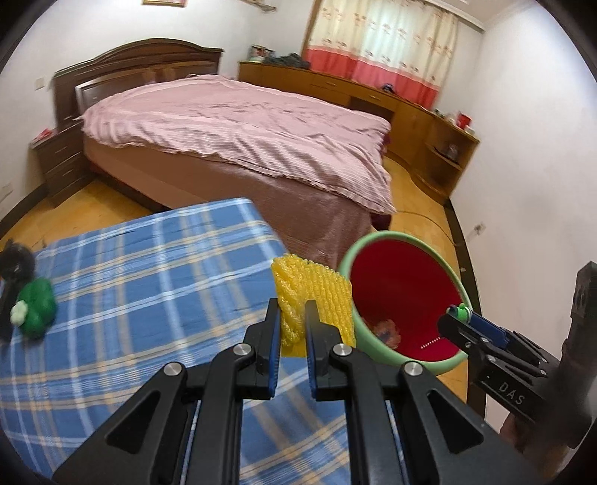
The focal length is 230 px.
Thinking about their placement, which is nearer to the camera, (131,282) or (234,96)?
(131,282)

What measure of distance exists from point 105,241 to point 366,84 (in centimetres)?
326.9

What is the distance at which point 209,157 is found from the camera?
2.441 ft

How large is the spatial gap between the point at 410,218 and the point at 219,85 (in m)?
2.118

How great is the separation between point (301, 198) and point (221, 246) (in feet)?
1.410

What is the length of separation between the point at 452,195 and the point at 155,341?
2.446 m

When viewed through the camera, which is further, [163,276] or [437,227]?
[437,227]

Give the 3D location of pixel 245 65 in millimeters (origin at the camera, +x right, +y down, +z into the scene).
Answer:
(-728, -2635, 2501)

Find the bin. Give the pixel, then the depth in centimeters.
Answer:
[403, 299], 44.5 centimeters

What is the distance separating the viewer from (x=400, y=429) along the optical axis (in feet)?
0.165

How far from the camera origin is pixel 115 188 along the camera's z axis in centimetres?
114.9

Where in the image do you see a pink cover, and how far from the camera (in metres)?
(239,131), 0.789 metres

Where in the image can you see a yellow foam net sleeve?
[317,295]

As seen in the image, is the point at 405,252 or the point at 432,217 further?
the point at 432,217

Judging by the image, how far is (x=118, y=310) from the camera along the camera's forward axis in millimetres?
212

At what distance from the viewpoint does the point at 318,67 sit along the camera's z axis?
2.369 meters

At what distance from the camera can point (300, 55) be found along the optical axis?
244.8 centimetres

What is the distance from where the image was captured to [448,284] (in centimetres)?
35.0

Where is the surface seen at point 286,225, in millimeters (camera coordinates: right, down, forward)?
(-31, -73, 768)

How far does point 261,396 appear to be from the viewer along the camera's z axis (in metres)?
0.063

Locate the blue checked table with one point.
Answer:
[149,269]
